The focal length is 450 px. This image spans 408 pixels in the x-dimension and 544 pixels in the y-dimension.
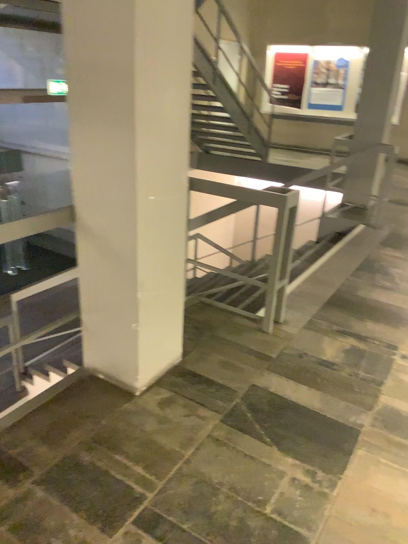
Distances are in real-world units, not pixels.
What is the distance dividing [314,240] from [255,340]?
91.0 inches

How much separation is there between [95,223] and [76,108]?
471 millimetres

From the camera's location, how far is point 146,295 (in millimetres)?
2188

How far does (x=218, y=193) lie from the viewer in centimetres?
275

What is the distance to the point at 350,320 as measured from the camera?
309 cm

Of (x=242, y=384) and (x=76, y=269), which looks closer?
(x=76, y=269)

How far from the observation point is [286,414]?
2180mm

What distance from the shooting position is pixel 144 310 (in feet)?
7.21

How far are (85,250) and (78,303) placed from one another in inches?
11.5

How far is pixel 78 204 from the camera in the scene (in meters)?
1.96

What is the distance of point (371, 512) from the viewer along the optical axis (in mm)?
1713

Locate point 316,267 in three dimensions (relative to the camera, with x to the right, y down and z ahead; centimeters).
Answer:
(99, 1, 395)

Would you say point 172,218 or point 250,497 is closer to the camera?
point 250,497

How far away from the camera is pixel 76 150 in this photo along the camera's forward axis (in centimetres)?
186

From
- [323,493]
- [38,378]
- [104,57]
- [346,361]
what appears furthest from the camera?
[38,378]

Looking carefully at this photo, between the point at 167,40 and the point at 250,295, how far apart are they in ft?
7.13

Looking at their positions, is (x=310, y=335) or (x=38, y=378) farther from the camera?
(x=38, y=378)

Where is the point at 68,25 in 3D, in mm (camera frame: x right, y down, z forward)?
(-503, -895, 1682)

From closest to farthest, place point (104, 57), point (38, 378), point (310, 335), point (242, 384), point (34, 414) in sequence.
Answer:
point (104, 57) < point (34, 414) < point (242, 384) < point (310, 335) < point (38, 378)

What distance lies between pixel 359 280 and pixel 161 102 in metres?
2.45

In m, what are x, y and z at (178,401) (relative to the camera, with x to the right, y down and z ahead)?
(-0.12, 0.67, 2.23)

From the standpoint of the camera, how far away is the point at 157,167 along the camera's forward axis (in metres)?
2.01

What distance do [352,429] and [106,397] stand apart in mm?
1185
